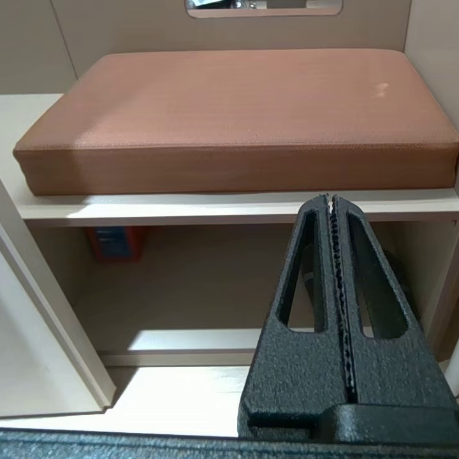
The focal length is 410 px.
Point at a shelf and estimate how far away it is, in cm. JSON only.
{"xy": [237, 206], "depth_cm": 63.4}
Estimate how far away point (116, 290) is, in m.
0.988
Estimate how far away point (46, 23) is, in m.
0.901
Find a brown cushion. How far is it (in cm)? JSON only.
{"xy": [243, 115], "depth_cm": 66.9}
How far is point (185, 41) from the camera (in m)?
0.929
